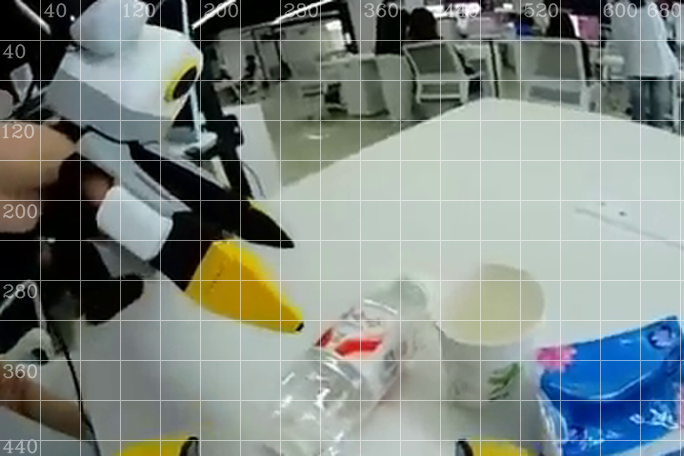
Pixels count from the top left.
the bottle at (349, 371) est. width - 6 cm
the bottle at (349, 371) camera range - 22 cm
